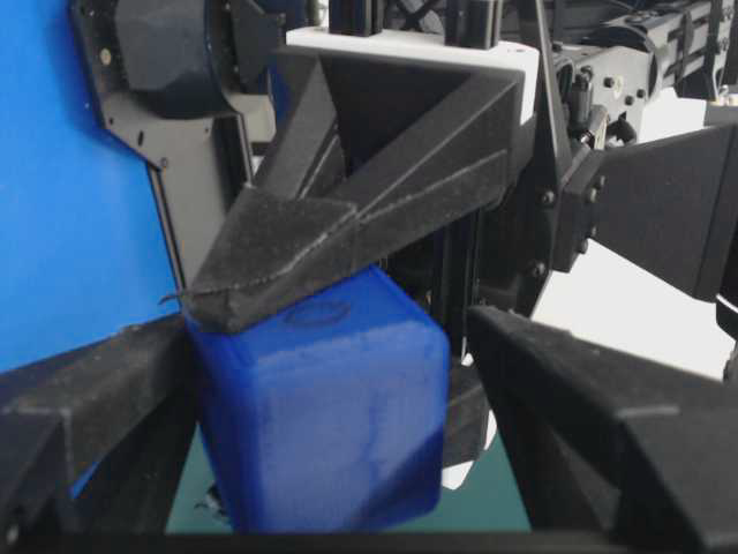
Which one is farther, camera-wise: the point at column 305, row 115 or the point at column 502, row 474?

The point at column 502, row 474

what is distance of the point at column 533, row 500 to the camera

5.1 inches

Please report the distance between the lens and the point at column 294, row 74.

6.8 inches

Give the 3D distance separating the point at column 533, row 500 and the point at column 55, row 117.

18.8 inches

